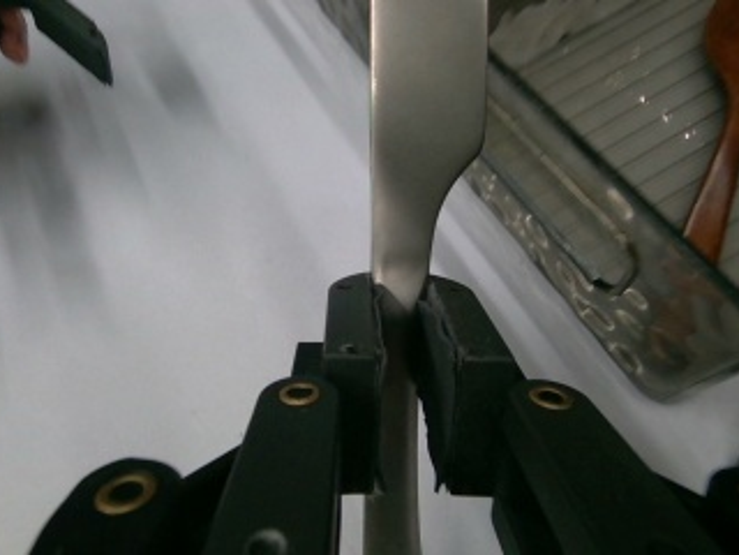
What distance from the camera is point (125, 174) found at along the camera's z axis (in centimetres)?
25.3

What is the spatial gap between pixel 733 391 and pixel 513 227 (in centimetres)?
8.9

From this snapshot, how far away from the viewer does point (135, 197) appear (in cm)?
24.5

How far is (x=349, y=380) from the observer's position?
7.2cm

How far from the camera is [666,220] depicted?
4.57 inches

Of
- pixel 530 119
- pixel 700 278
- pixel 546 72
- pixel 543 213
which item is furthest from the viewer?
pixel 546 72

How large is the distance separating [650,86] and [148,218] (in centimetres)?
23.5

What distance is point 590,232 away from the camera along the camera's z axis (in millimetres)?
146

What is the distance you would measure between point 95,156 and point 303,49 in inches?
4.94

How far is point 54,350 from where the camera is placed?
0.216m

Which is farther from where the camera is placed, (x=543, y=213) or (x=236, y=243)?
(x=236, y=243)

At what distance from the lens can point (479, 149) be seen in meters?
0.087

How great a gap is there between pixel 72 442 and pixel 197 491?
17.5 centimetres

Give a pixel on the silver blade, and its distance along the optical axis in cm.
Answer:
[423, 114], 8.5 cm

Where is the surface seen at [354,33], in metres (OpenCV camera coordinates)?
(-0.008, -0.119, 0.245)

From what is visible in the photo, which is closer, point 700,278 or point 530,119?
point 700,278

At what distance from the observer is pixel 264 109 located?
255 mm

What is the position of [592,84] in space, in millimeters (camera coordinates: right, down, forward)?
(99, -86, 227)
